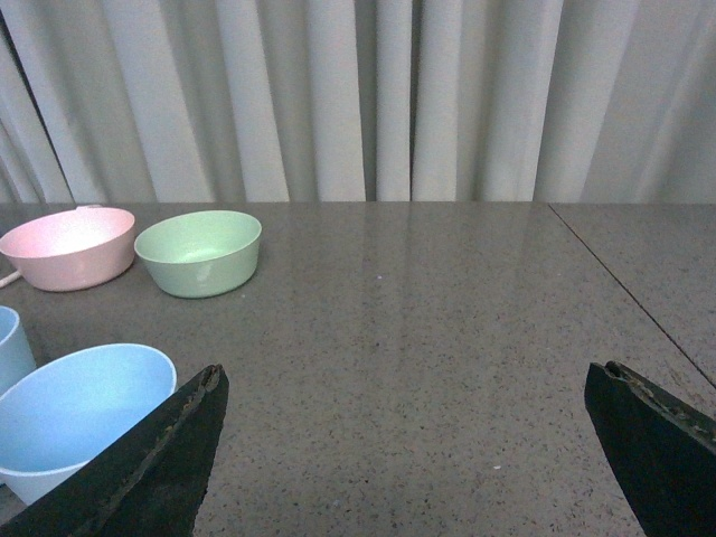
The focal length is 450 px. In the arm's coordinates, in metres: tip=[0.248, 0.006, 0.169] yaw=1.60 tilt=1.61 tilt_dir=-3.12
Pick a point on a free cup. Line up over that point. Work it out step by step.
Free cup: at (78, 407)
Spot straight below the gripper: below the image
Offset right in the image ≈ -0.159 m
Offset up in the image ≈ 0.096 m
Image right, in the arm's axes = (cos(yaw), sin(yaw)) = (cos(1.60), sin(1.60)) = (-0.029, 1.000)
Image up, in the arm's axes = (-sin(yaw), cos(yaw)) = (-1.000, -0.029)
Move = offset right · image right + offset up · image up = -0.159 · (-0.029, 1.000) + 0.096 · (-1.000, -0.029) = (-0.091, -0.162) m
New position = tip + move = (0.248, 0.006) + (-0.091, -0.162) = (0.157, -0.156) m
Distance to move = √((-0.091)² + (-0.162)²) = 0.186 m
Already lined up (within 0.02 m)? 0.186 ≥ 0.02, so no
